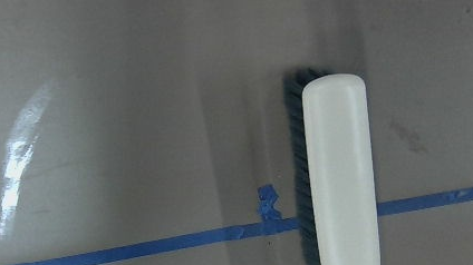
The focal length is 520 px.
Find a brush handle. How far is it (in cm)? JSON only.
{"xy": [336, 119], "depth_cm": 30.2}
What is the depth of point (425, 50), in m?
0.354
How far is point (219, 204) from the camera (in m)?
0.365
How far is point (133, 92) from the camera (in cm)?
35.0
